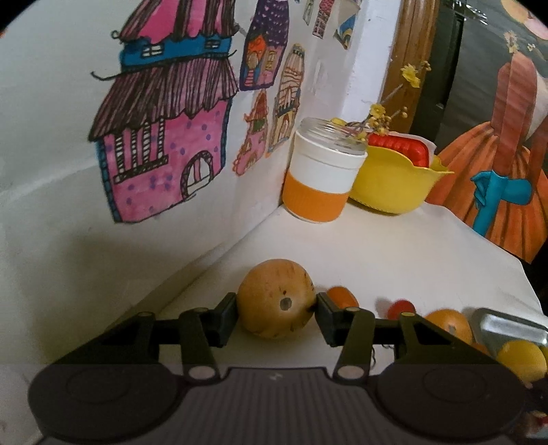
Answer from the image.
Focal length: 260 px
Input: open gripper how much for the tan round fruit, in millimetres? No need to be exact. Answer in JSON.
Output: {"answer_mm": 47}
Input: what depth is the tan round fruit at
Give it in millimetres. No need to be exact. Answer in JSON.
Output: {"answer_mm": 137}
